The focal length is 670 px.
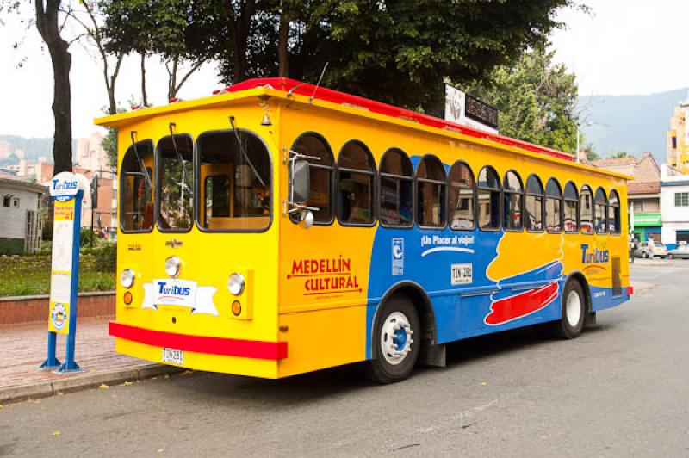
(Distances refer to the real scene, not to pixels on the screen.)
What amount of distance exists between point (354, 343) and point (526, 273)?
413cm

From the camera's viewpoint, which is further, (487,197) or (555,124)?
(555,124)

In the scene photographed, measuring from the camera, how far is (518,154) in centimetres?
998

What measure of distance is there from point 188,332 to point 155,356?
0.57 m

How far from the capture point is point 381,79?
1577 cm

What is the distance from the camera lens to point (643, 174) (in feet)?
224

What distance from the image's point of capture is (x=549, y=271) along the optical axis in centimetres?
1064

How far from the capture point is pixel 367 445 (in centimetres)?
517

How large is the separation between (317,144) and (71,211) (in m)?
3.05

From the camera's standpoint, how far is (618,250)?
1306 cm

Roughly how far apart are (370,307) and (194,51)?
498 inches

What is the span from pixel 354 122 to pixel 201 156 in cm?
164

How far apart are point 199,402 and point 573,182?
7716 mm

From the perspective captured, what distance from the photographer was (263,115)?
20.4 ft

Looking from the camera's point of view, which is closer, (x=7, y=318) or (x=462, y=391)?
(x=462, y=391)

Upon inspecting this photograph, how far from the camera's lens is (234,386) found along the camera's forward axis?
7520 millimetres

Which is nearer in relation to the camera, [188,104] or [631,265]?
[188,104]

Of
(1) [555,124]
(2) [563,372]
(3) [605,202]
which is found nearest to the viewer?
(2) [563,372]

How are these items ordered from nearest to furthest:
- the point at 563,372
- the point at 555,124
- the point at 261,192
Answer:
the point at 261,192 < the point at 563,372 < the point at 555,124

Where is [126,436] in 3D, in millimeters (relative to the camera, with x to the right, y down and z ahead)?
(-1828, 1734, 5566)

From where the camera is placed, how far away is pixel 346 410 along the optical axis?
634cm

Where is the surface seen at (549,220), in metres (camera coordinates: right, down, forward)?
(3.32, -0.13, 10.73)

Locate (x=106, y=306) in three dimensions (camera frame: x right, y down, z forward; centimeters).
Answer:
(-447, 146, 1247)
